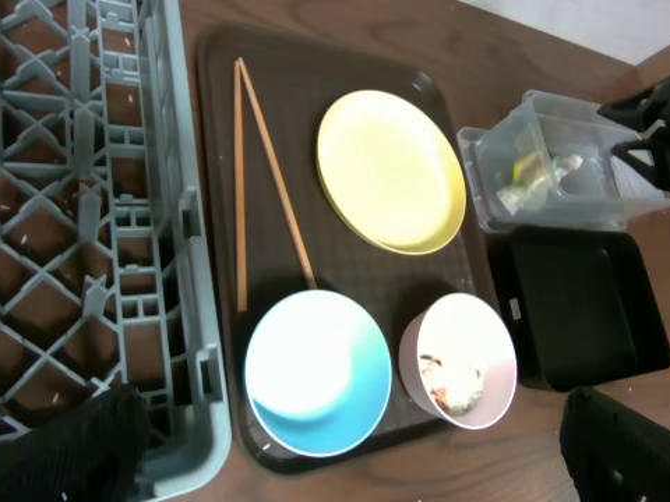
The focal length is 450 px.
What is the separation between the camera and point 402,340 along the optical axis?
42.5 cm

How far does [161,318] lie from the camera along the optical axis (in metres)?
0.32

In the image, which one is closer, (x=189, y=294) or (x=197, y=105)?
(x=189, y=294)

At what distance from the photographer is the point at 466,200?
1.732 feet

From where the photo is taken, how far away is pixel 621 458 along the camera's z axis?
0.07 meters

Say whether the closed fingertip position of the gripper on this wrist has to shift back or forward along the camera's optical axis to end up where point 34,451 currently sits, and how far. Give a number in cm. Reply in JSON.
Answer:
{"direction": "back", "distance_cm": 2.9}

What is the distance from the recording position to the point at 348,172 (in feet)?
1.49

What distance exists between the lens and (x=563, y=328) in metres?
0.55

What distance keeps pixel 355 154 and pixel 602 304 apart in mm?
405

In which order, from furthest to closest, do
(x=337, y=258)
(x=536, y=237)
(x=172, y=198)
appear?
(x=536, y=237) → (x=337, y=258) → (x=172, y=198)

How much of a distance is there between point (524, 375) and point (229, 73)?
0.43 m

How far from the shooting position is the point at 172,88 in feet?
0.96

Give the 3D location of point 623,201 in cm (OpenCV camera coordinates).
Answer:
(35.4, -6.1, 54.3)

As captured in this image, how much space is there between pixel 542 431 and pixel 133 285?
17.27 inches

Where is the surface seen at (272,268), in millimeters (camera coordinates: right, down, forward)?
(-53, 15, 390)

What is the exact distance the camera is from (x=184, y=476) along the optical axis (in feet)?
0.75

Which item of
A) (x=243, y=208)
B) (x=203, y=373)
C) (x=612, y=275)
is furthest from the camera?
(x=612, y=275)

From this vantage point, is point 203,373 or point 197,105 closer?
point 203,373

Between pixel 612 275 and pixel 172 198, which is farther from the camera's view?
pixel 612 275

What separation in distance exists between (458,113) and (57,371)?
50.9 cm

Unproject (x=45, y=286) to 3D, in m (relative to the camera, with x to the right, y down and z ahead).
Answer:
(-0.191, 0.024, 0.302)

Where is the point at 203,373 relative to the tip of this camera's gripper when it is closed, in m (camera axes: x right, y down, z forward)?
(-0.078, 0.037, 0.169)

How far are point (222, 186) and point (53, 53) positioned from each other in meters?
0.15

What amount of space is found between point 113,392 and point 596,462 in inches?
3.59

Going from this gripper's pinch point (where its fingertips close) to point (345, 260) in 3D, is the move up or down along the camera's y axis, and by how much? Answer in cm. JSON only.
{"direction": "up", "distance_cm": 2.5}

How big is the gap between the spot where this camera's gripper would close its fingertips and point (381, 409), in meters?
0.27

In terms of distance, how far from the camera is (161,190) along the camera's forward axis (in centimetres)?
31.3
